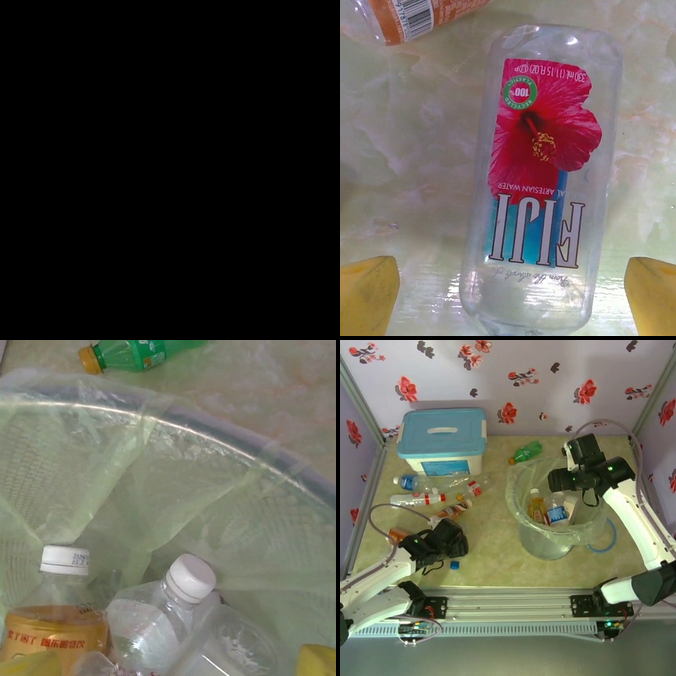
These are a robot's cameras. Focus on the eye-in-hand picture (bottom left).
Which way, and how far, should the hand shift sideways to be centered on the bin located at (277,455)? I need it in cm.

right: 2.7cm

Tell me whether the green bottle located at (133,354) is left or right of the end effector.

left

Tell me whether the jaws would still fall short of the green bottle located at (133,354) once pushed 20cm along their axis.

yes

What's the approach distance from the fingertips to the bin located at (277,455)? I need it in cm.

2.1cm

